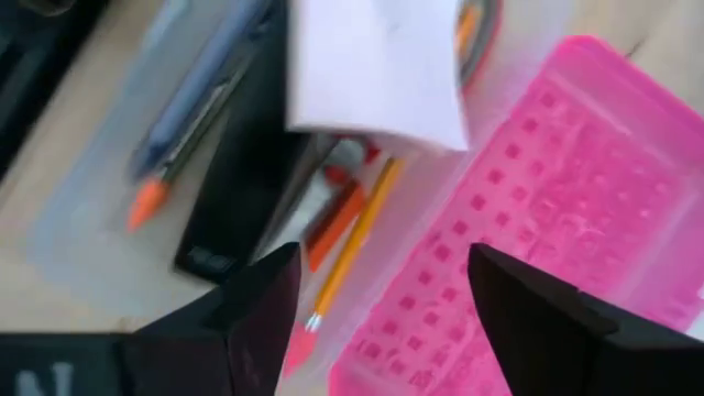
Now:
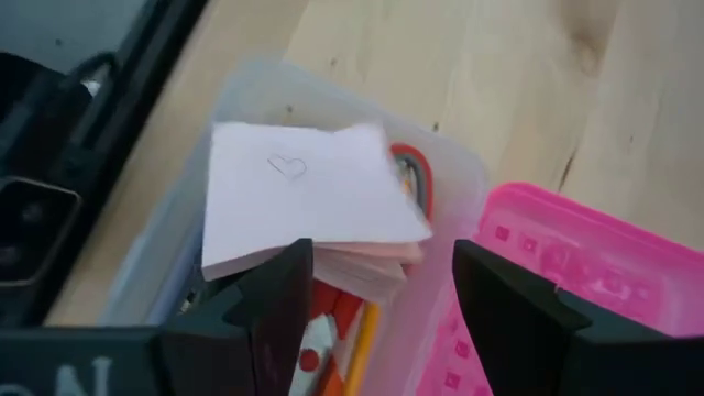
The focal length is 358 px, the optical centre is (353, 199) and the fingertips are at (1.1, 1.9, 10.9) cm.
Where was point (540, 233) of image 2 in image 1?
[587, 109]
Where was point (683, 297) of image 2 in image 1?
[698, 195]
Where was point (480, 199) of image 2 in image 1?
[545, 51]
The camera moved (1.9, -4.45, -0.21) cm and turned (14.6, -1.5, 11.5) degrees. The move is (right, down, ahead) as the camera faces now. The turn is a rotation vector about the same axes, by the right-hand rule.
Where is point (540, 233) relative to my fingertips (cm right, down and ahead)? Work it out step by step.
Same point in image 1: (587, 109)
Lens distortion: small
Corrected for the turn = (587, 109) rotated by (-14.6, 1.5, -11.5) degrees = (576, 157)
Parallax in y = 157 - 233 = -76 px
Pixels from centre = 157 - 199 = -42 px
Depth = (focal length * move down - pixels from centre * move ahead) / parallax = (358 * (-4.45) - (-42) * (-0.21)) / (-76) = (-1593.1 - 8.82) / (-76) = -1601.92 / (-76) = 21.1 cm
Right of the camera ~ 11.2 cm
Down from the camera ~ 2.0 cm
Offset = (right, down, depth) - fingertips = (11.2, 2.0, 21.1) - (1.1, 1.9, 10.9) = (10.1, 0.1, 10.2) cm
Between the fingers? no
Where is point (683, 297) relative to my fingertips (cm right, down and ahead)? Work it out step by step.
Same point in image 1: (698, 195)
Lens distortion: small
Corrected for the turn = (698, 195) rotated by (-14.6, 1.5, -11.5) degrees = (720, 215)
Parallax in y = 215 - 297 = -82 px
Pixels from centre = 215 - 199 = 16 px
Depth = (focal length * move down - pixels from centre * move ahead) / parallax = (358 * (-4.45) - 16 * (-0.21)) / (-82) = (-1593.1 - (-3.36)) / (-82) = -1589.74 / (-82) = 19.4 cm
Right of the camera ~ 18.2 cm
Down from the camera ~ 5.4 cm
Offset = (right, down, depth) - fingertips = (18.2, 5.4, 19.4) - (1.1, 1.9, 10.9) = (17.1, 3.5, 8.5) cm
Between the fingers? no
